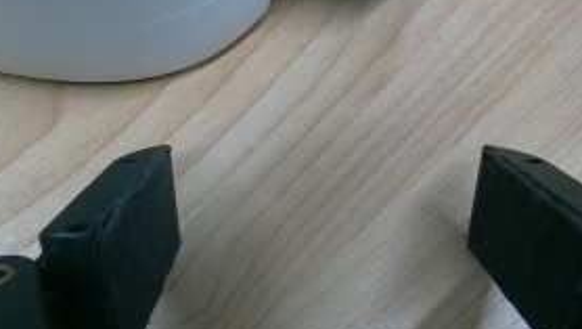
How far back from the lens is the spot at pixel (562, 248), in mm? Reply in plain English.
The z-distance from the camera to the spot at pixel (562, 248) is 67 millimeters.
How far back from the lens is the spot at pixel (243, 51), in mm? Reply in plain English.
The z-distance from the camera to the spot at pixel (243, 51) is 131 millimeters.
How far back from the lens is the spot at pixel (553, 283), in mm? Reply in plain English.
The z-distance from the camera to the spot at pixel (553, 283) is 68 millimeters.
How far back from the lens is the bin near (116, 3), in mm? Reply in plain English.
The z-distance from the camera to the bin near (116, 3) is 100 millimeters.
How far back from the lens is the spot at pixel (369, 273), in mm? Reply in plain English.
The z-distance from the camera to the spot at pixel (369, 273) is 101 millimeters.
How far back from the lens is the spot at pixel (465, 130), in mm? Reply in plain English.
The z-distance from the camera to the spot at pixel (465, 130) is 119 millimeters.
